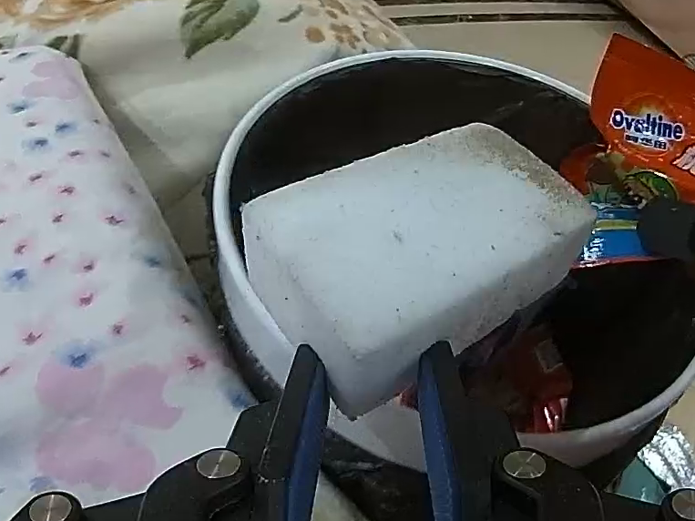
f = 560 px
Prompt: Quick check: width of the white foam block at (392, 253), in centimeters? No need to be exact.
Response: Best guess: 5 cm.

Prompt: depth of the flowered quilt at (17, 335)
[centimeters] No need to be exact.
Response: About 18 cm from the camera.

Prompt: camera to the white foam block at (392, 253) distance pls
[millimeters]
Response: It's about 116 mm away.

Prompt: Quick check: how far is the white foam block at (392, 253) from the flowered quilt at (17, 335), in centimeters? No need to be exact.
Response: They're about 16 cm apart.

